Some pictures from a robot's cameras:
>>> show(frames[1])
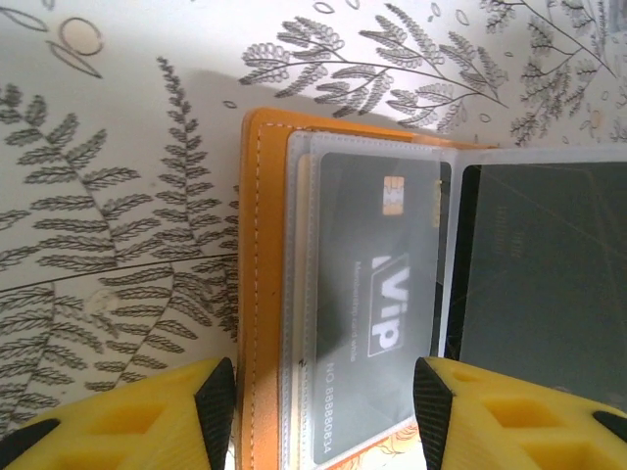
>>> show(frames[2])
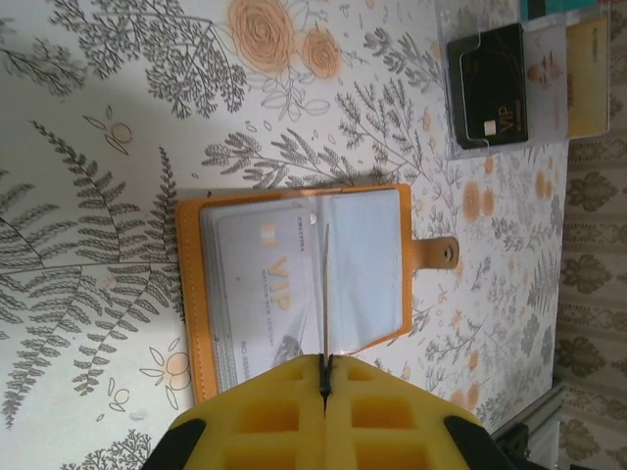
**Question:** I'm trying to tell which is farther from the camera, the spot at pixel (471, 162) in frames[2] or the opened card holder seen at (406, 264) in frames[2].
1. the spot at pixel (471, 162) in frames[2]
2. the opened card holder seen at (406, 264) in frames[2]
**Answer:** 1. the spot at pixel (471, 162) in frames[2]

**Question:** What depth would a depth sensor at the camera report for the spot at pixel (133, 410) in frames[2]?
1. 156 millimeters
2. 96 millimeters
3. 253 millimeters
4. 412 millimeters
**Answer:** 1. 156 millimeters

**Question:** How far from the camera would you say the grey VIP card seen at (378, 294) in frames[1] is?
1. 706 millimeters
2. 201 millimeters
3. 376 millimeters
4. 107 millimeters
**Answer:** 4. 107 millimeters

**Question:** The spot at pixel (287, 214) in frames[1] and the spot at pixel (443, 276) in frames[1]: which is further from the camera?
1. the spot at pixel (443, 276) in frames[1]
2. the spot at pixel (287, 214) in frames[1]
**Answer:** 1. the spot at pixel (443, 276) in frames[1]

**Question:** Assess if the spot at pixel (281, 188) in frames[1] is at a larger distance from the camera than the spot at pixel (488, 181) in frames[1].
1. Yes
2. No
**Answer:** 2. No

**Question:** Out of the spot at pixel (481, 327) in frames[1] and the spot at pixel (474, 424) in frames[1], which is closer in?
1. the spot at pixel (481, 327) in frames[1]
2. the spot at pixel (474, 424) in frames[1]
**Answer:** 2. the spot at pixel (474, 424) in frames[1]

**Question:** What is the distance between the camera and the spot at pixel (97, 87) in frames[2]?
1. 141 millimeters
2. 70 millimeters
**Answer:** 1. 141 millimeters

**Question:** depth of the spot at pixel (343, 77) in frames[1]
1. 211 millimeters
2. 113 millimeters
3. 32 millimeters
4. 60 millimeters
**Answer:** 2. 113 millimeters

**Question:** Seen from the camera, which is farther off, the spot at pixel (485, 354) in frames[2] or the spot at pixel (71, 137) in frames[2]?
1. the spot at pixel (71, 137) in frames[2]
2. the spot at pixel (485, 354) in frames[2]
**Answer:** 2. the spot at pixel (485, 354) in frames[2]

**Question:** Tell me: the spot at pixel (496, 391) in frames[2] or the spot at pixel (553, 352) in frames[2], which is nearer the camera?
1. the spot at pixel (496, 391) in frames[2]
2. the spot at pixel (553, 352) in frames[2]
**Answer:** 1. the spot at pixel (496, 391) in frames[2]

